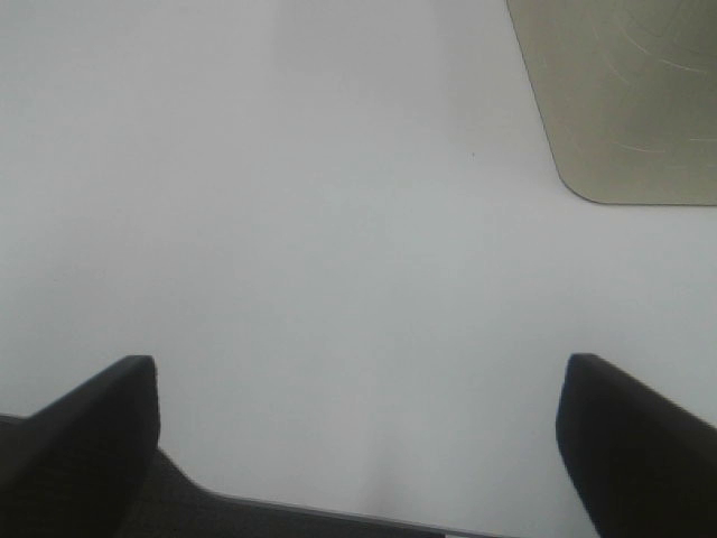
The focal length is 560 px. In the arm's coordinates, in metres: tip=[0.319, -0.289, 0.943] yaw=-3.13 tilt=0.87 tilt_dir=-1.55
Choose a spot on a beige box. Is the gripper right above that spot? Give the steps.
Beige box: at (629, 91)
Spot straight below the gripper: (352, 496)
Error right in the image: about 0.165 m
Error up in the image: about 0.215 m
Image right, in the arm's axes = (cos(yaw), sin(yaw)) = (cos(-3.13), sin(-3.13)) = (-1.000, -0.012)
Image up, in the arm's axes = (-sin(yaw), cos(yaw)) = (0.012, -1.000)
Move = error right * image right + error up * image up = 0.165 * (-1.000, -0.012) + 0.215 * (0.012, -1.000) = (-0.162, -0.217) m
Target = tip + move = (0.319, -0.289) + (-0.162, -0.217) = (0.157, -0.506) m
Length of the move = sqrt((-0.162)^2 + (-0.217)^2) = 0.271 m
Lined up (within 0.02 m)? 0.271 >= 0.02, so no
